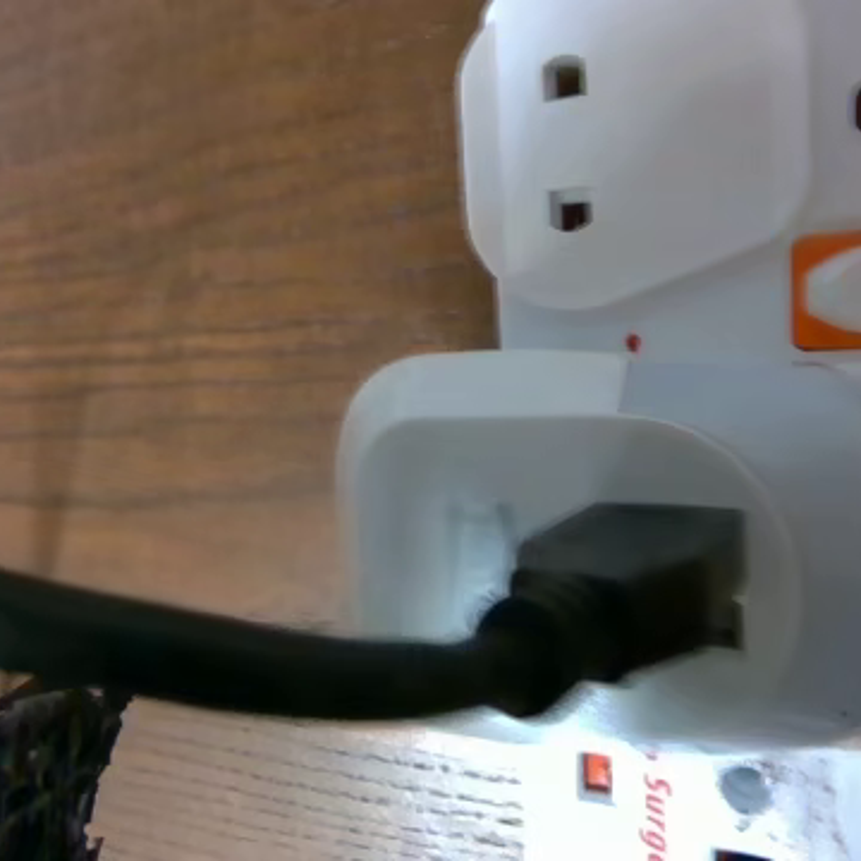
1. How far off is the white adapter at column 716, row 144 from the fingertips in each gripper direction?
3.5 cm to the right; 6.2 cm up; 4.0 cm forward
